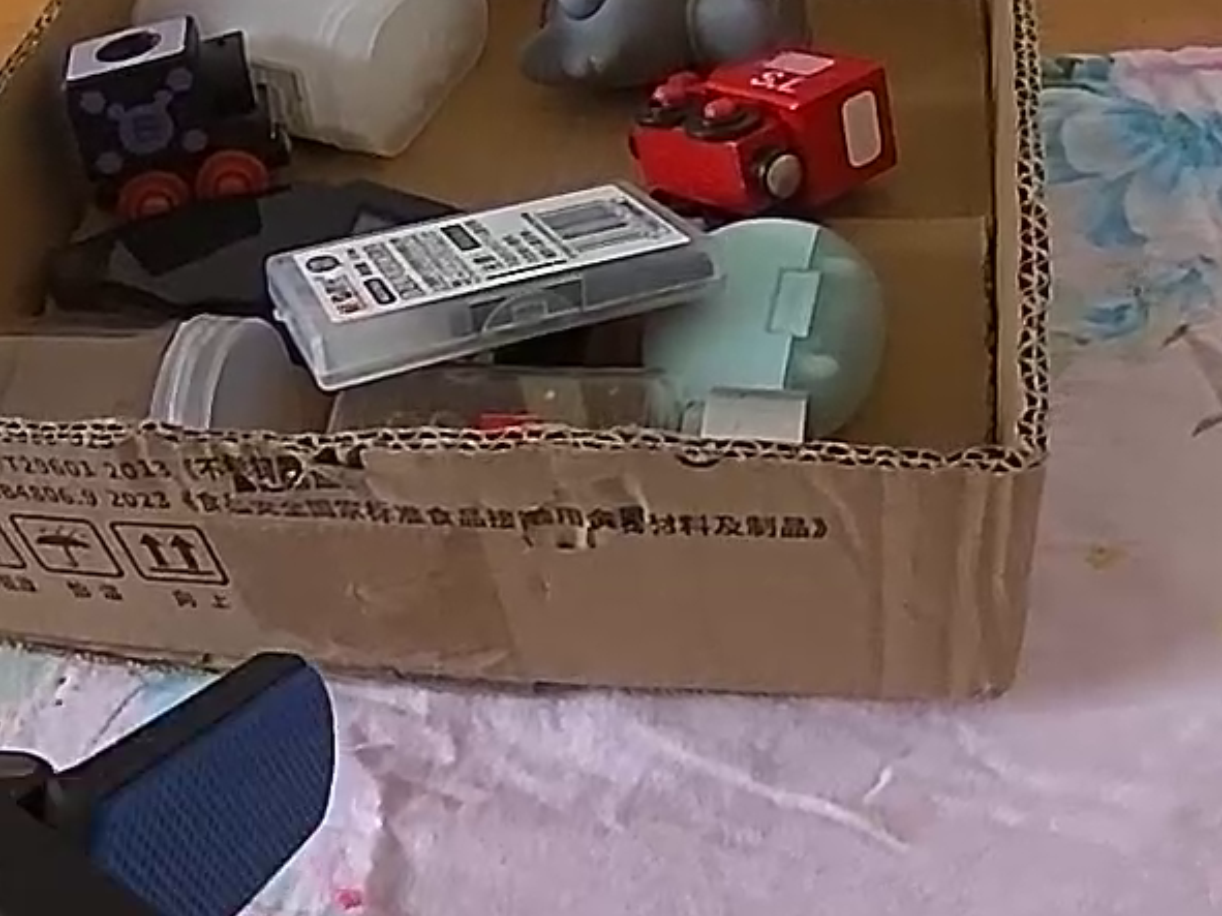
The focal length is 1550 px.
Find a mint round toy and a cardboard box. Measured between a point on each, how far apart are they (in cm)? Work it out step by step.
Mint round toy: pixel (815, 333), depth ≈ 32.0 cm
Cardboard box: pixel (474, 561), depth ≈ 26.9 cm
Gap in the image plane ≈ 7.3 cm
Depth gap = 32.0 − 26.9 = 5.1 cm
Total distance = √(gap in the image plane² + depth gap²) = √(7.3² + 5.1²) = 8.9 cm
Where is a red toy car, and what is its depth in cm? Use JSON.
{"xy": [774, 137], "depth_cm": 35.6}
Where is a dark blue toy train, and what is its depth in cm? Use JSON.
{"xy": [164, 127], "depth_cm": 35.4}
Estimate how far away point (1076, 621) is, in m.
0.32
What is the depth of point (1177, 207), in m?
0.40
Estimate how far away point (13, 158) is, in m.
0.34
